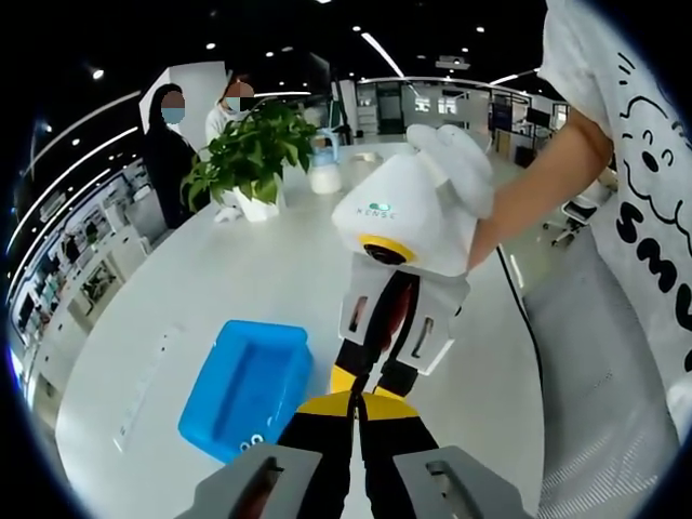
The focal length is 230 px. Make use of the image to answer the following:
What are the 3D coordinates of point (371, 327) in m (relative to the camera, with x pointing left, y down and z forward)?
(-0.011, 0.038, 0.168)

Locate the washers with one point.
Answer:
(251,441)

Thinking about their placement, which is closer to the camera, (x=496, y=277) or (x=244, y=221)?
(x=496, y=277)

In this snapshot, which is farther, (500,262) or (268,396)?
(500,262)

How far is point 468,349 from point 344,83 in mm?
5228

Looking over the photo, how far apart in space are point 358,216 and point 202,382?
0.263 meters

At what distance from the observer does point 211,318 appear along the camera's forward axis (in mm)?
350

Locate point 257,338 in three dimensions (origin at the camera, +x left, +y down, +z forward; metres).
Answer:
(0.137, 0.086, 0.289)

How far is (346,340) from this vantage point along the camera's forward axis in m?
0.174

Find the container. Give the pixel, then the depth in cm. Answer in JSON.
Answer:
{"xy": [250, 383], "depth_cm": 25.3}

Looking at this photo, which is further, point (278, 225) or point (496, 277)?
point (278, 225)

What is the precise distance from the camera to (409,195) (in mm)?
104

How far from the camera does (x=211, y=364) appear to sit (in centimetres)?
22.9

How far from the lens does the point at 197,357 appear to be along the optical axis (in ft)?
0.949

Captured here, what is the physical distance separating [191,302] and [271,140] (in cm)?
42.3

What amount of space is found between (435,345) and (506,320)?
0.688 ft

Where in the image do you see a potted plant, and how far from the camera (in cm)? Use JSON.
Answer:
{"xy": [254, 151], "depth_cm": 44.5}

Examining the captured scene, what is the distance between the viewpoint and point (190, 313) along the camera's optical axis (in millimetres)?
365

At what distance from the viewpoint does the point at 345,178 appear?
2.419ft

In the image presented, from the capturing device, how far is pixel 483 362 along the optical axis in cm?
23.9
